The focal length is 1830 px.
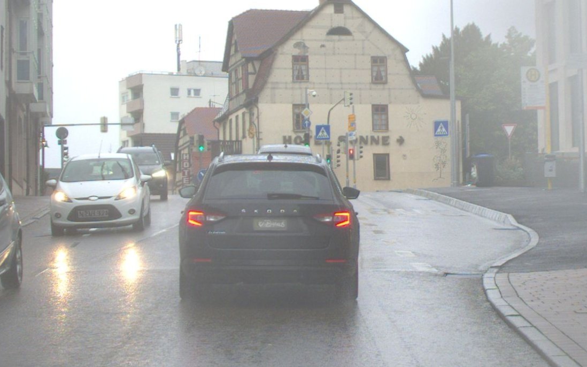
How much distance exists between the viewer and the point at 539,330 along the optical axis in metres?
15.2

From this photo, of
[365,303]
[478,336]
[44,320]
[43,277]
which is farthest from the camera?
[43,277]

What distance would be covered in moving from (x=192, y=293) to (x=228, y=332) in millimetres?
1083

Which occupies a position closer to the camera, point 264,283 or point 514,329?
point 514,329

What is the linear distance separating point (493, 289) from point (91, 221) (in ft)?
47.5

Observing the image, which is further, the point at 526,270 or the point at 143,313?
the point at 526,270

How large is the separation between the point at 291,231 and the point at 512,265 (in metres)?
7.40

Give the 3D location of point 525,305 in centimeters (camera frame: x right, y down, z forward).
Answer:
(219, 115, 1731)

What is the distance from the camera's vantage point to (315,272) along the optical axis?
56.0 feet

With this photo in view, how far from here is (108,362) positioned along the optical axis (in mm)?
13144

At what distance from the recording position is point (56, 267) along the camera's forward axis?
78.7 ft

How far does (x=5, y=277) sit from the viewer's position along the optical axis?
18.5 meters

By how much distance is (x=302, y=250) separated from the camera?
55.9 ft

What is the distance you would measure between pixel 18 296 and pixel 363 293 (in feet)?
12.3

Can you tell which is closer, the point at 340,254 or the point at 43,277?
the point at 340,254

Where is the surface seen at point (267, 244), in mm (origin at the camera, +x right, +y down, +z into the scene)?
(-246, 563, 17040)

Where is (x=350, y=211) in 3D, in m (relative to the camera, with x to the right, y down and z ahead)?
(0.53, 0.25, 16.96)

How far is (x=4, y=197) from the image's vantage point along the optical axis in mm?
18913

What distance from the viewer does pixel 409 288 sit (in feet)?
65.2

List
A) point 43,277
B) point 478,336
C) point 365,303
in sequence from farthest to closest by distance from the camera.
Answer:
point 43,277
point 365,303
point 478,336

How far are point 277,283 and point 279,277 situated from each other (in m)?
0.22

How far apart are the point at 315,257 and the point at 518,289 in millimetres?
3340

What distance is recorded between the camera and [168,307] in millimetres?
17242
